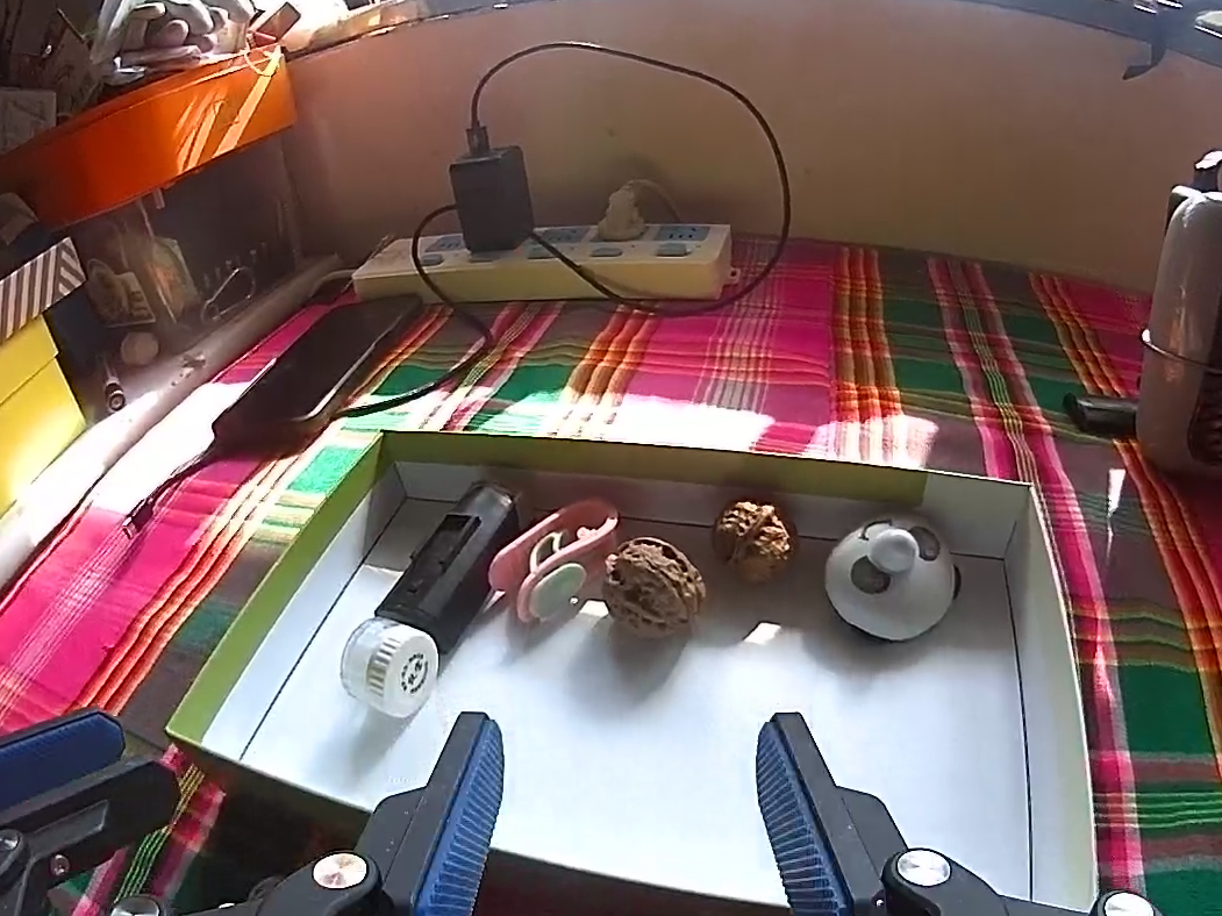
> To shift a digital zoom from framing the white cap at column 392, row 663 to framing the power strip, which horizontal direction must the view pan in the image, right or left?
right
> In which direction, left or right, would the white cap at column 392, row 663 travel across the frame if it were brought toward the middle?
right
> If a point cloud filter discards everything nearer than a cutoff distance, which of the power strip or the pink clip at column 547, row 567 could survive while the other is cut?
the power strip
